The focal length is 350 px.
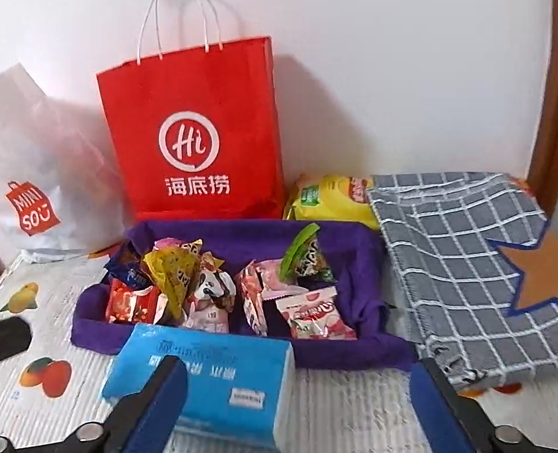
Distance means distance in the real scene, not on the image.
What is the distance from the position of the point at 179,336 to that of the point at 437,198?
39.2 cm

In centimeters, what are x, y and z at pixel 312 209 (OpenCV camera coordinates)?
(4.7, -2.4, 49.7)

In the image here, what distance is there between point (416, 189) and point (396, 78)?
174mm

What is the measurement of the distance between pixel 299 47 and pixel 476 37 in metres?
0.28

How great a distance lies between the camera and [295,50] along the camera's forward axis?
0.47 meters

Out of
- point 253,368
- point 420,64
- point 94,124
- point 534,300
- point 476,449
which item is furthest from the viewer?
point 94,124

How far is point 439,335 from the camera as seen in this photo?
291mm

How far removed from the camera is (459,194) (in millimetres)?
474

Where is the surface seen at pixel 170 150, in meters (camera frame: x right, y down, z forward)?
(-0.145, -0.104, 0.454)

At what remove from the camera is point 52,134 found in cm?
42.0

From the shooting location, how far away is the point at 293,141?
0.56 meters

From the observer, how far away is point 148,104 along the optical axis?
0.42 meters

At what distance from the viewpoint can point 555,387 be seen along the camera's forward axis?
25.5 cm

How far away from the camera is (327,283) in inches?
16.30

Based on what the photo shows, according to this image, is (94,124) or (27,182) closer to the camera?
(27,182)

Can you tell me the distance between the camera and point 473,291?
1.159 ft

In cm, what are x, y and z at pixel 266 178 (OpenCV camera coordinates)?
(-1.7, -6.2, 46.2)

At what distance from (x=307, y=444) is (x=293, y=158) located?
1.406ft

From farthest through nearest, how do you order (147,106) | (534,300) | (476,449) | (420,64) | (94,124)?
(94,124), (420,64), (147,106), (534,300), (476,449)

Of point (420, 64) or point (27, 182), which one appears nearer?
point (27, 182)

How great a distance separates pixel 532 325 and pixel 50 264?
2.288 ft

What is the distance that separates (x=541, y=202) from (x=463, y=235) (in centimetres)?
26.2

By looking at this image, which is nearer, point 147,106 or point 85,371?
point 85,371
